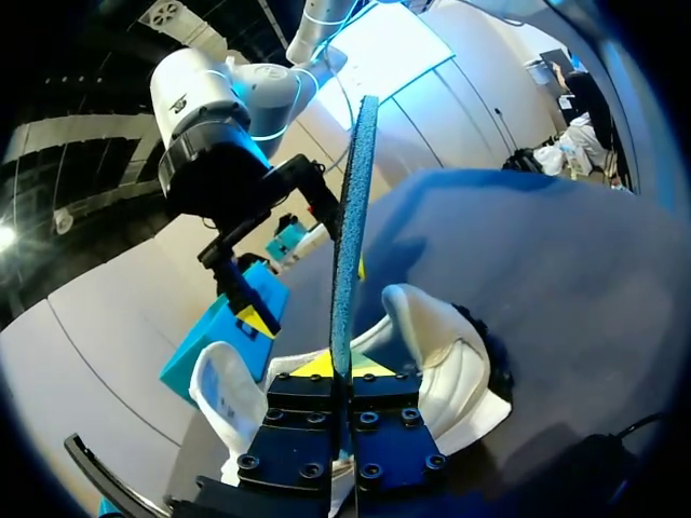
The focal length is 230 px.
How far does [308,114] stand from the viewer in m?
1.768

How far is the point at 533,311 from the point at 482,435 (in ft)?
0.386

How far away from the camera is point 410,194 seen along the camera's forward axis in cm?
67.0

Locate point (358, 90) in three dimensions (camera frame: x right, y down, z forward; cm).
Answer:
(10.8, -123.4, 127.1)

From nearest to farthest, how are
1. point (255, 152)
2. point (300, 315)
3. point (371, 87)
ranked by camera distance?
point (255, 152) < point (300, 315) < point (371, 87)

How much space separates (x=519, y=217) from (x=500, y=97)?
2291 millimetres

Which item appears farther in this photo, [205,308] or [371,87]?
[205,308]

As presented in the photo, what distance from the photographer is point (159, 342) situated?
1391 millimetres

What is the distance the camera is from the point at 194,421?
391 mm

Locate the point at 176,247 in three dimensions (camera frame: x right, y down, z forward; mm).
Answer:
(-1860, -187, 2046)

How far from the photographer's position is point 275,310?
0.581 metres

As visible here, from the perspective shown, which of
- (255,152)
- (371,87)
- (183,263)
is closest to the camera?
(255,152)

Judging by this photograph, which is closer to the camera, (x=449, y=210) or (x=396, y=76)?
(x=449, y=210)

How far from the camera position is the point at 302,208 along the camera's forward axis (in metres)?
2.216

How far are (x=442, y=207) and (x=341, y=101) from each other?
1.466 metres

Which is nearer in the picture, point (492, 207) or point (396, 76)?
point (492, 207)

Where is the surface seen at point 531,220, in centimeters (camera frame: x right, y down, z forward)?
(25.2, -5.9, 22.6)

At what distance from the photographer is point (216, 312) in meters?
0.716

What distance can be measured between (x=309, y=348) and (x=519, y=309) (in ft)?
1.046

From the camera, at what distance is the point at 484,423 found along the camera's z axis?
3.98 inches

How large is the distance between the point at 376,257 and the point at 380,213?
0.989 feet

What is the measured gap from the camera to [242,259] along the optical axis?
1892 millimetres

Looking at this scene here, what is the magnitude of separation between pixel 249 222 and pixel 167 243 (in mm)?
2596
